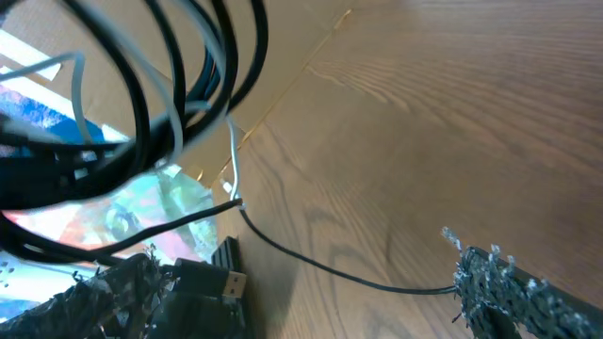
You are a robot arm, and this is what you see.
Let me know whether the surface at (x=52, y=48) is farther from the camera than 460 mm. yep
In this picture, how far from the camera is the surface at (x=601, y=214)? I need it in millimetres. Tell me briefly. 224 mm, roughly.
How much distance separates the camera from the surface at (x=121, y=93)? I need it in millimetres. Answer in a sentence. The surface at (x=121, y=93) sits about 790 mm away.
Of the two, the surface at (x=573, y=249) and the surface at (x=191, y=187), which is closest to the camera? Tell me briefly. The surface at (x=573, y=249), by the look of it.
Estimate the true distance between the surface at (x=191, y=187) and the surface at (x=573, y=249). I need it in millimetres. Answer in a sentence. It's about 911 mm.
